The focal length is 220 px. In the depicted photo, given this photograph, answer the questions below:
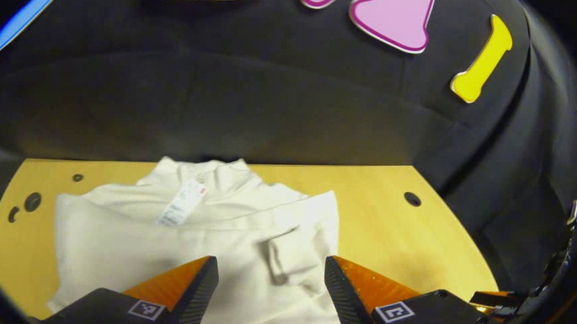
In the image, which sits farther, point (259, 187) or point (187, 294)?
point (259, 187)

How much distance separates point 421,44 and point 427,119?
201 mm

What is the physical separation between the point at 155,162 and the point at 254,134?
0.672ft

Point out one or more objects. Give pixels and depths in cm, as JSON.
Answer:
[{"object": "wooden table", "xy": [382, 229], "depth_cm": 33.2}, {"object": "white garment", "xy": [222, 242], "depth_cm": 25.7}]

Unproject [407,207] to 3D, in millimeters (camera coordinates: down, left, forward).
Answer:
(106, -254, 399)

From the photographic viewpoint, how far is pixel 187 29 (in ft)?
0.528

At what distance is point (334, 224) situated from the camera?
0.318 m

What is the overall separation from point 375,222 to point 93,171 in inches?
21.56

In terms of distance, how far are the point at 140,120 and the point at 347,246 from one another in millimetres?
370

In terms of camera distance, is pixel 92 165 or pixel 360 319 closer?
pixel 360 319

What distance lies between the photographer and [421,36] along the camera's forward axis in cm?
20.1

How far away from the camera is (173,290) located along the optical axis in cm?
7.8

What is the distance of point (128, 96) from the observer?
0.207 meters

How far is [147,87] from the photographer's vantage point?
0.681ft

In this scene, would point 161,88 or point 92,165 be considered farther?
point 92,165

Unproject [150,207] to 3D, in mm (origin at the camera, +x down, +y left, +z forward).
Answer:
(79, 214, 277)

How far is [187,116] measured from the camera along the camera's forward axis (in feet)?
0.880

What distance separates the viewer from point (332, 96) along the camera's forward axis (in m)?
0.282
